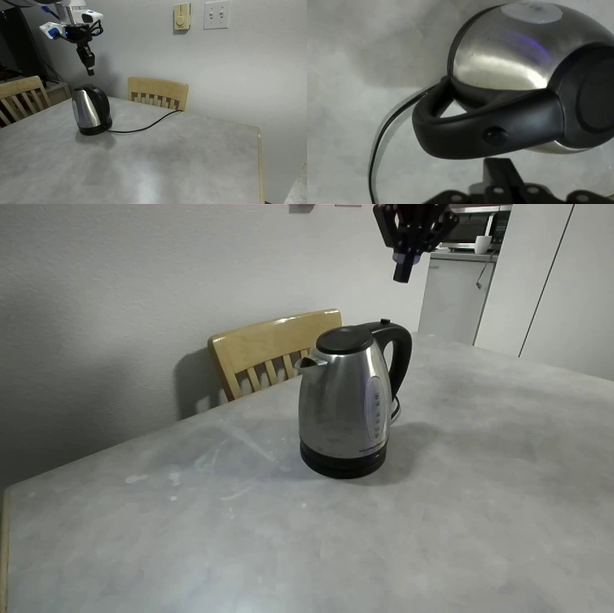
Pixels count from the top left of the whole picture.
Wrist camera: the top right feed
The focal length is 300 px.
1. Teleop here, how wide is the small round black button located at (x=495, y=135) so I can set the jaws?
approximately 15 mm
2. Give me the range from the camera to the small round black button located at (x=495, y=135).
approximately 220 mm
